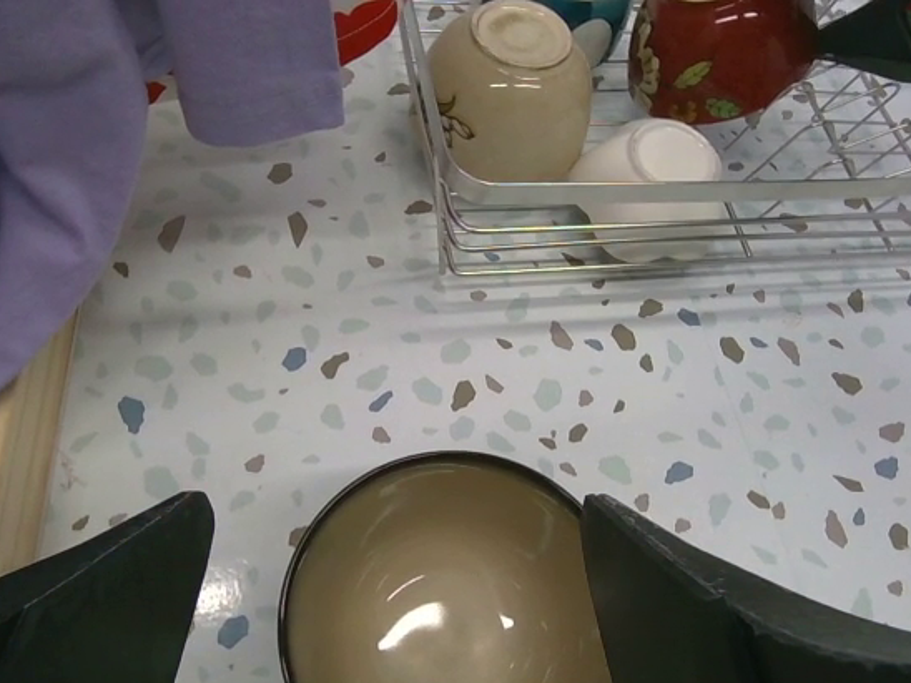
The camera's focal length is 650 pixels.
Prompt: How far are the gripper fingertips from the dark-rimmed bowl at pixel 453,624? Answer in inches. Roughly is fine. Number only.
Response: 6

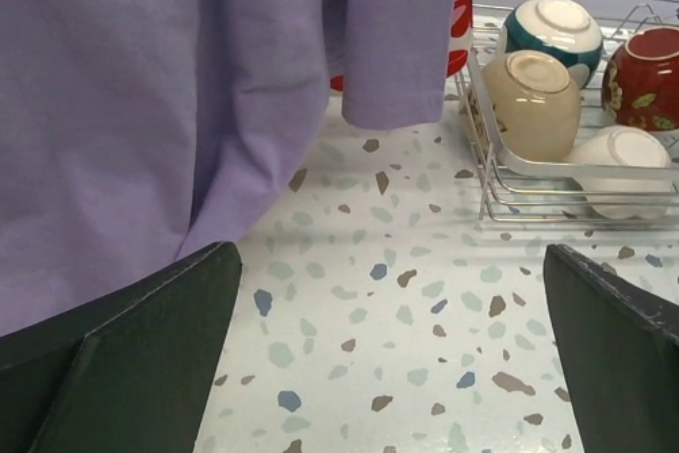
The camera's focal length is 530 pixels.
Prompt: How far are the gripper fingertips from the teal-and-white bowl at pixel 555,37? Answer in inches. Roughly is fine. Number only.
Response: 17

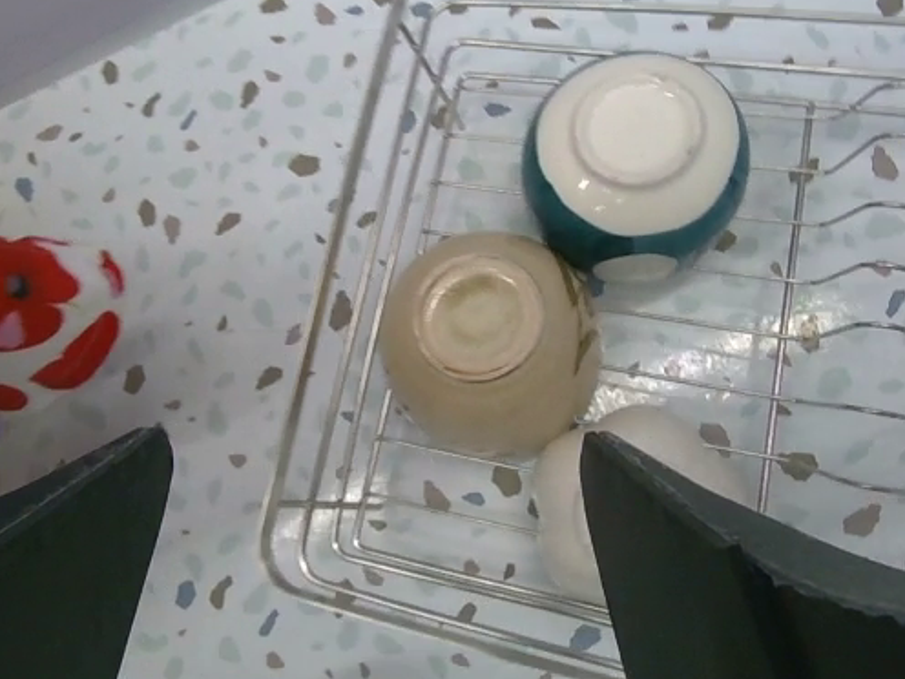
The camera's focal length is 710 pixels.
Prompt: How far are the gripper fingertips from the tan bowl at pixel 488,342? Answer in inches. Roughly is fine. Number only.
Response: 7

